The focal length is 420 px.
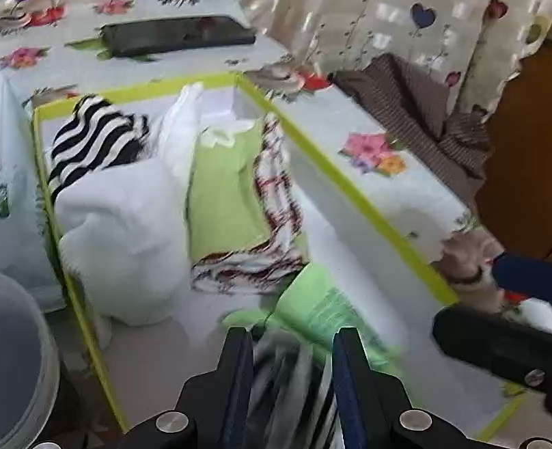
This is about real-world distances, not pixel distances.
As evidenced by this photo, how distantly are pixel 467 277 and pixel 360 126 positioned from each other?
0.159 m

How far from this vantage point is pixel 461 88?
0.804m

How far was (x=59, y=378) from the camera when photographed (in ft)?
0.369

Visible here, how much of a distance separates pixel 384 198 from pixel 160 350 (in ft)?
0.599

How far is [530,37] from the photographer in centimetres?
67.0

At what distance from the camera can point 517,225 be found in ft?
2.943

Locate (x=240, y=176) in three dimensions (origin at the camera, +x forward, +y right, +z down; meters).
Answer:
(0.215, -0.018, -0.025)

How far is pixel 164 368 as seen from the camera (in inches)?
6.72

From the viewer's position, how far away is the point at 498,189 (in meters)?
0.916

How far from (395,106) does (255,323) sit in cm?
50.1

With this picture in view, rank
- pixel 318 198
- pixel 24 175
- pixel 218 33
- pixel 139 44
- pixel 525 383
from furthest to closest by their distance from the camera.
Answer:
1. pixel 218 33
2. pixel 139 44
3. pixel 318 198
4. pixel 24 175
5. pixel 525 383

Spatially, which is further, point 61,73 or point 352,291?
point 61,73

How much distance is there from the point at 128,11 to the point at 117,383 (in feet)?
1.551

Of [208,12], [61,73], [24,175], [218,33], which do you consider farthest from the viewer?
[208,12]

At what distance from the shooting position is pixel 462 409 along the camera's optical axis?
177mm

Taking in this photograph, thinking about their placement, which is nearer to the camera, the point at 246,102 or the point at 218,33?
the point at 246,102

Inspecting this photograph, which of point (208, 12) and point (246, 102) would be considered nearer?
point (246, 102)

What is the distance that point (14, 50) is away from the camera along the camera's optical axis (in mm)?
359

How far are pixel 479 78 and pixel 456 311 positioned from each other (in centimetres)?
81.6

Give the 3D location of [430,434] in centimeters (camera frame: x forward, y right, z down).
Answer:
(7.0, 2.9, 4.0)

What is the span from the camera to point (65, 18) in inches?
17.05

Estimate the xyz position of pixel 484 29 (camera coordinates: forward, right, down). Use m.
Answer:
(0.693, 0.409, -0.390)

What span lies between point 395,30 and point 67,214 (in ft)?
2.315
